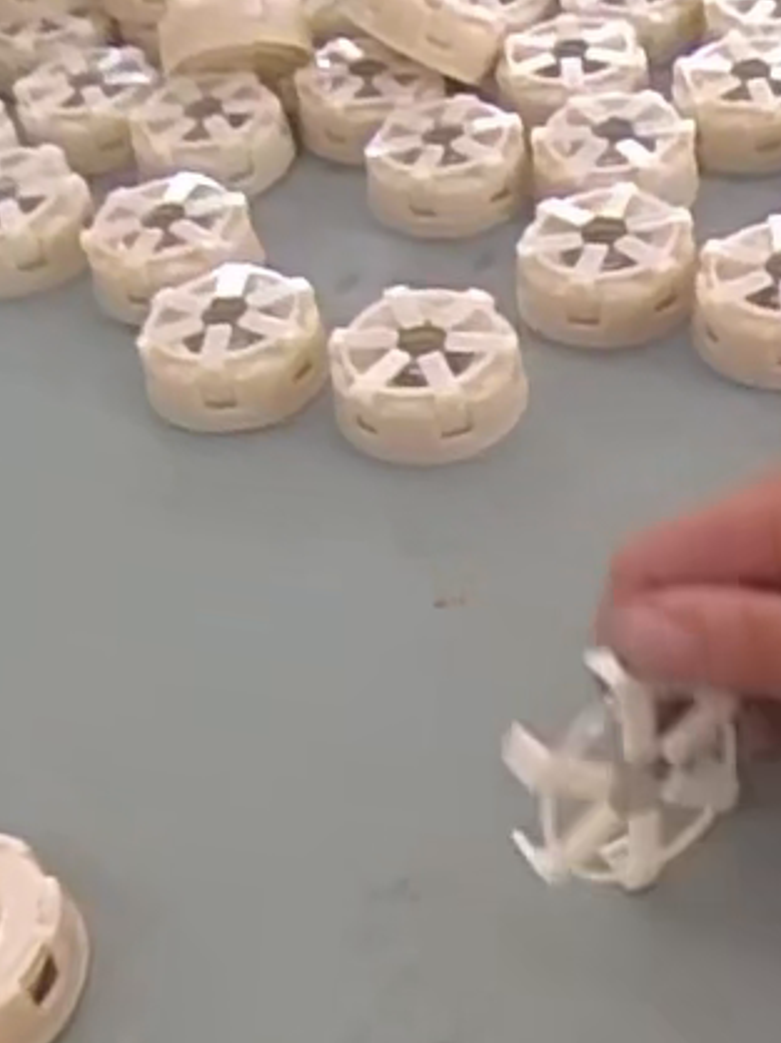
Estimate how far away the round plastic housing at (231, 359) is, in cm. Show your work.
Endpoints: (136, 348), (325, 348)
Physical span ≈ 6.4 cm
Span in pixels = 325 - 136 = 189 px
Focal length ≈ 1460 px
Depth = focal length · physical span / span in pixels = 1460 · 6.4 / 189 = 49.4 cm
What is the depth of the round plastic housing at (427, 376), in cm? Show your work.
Endpoints: (329, 376), (526, 376)
Physical span ≈ 6.5 cm
Span in pixels = 526 - 329 = 197 px
Depth = focal length · physical span / span in pixels = 1460 · 6.5 / 197 = 48.2 cm
